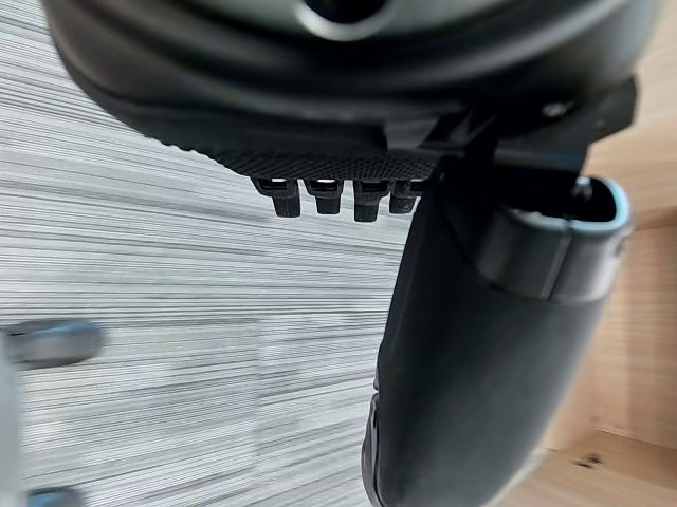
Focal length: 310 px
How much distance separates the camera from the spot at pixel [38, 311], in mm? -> about 474 mm
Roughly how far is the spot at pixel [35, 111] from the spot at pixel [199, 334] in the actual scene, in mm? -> about 442 mm
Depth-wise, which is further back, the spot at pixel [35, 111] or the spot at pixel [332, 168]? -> the spot at pixel [35, 111]
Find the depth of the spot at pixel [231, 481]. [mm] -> about 617 mm
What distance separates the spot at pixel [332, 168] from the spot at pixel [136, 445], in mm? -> about 666 mm
